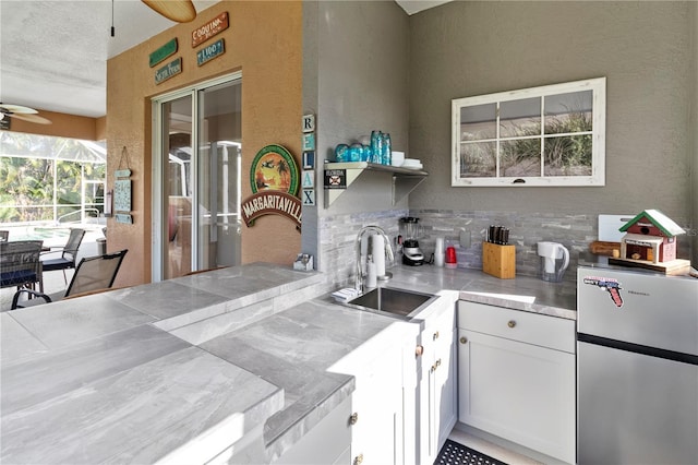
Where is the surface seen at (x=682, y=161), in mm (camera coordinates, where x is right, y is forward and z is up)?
(1894, 2004, 406)

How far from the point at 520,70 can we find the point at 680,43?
0.82 meters

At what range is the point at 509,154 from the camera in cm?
249

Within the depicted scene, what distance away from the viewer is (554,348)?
178 cm

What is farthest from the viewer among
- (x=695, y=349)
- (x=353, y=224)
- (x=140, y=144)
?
(x=140, y=144)

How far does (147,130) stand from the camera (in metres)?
3.48

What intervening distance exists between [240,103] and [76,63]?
9.40ft

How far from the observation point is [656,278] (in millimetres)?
1537

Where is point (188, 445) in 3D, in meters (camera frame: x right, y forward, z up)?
(-0.25, 0.54, -0.33)

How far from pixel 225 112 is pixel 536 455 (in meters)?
3.13

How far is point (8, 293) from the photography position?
15.4 feet

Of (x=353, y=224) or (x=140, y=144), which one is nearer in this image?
(x=353, y=224)

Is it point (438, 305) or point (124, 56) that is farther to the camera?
point (124, 56)

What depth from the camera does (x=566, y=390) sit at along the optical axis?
1754 mm

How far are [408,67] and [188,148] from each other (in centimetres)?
207

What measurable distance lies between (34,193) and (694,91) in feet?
36.6

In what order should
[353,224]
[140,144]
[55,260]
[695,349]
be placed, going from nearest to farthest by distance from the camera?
[695,349] → [353,224] → [140,144] → [55,260]

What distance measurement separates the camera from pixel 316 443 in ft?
3.23

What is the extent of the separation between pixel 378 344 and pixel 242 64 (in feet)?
7.05

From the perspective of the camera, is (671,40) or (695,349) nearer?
(695,349)

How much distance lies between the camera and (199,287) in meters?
1.61

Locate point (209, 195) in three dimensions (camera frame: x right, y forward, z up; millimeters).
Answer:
(-1213, 3074, 319)

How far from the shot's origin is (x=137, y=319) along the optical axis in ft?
3.84
